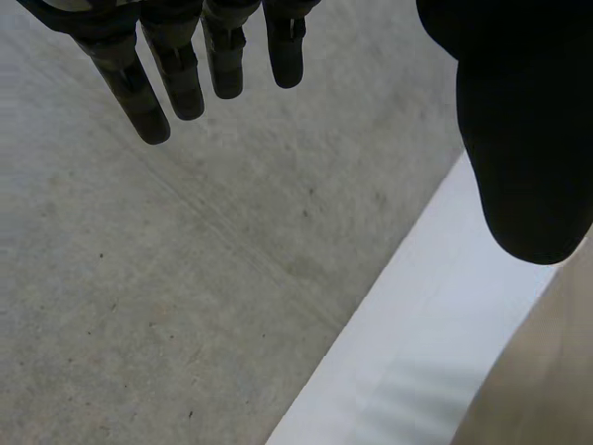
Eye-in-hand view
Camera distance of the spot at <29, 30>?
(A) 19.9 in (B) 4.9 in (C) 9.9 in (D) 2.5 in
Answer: A
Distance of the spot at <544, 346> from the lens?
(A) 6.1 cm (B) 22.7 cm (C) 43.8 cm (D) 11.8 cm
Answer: B
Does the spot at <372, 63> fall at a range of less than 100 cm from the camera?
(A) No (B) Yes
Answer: B
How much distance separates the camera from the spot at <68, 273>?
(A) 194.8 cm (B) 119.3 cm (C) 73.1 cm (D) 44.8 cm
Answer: D
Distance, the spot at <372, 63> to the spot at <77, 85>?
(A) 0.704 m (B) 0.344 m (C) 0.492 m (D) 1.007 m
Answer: C
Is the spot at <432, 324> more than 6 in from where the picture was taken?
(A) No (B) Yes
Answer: B
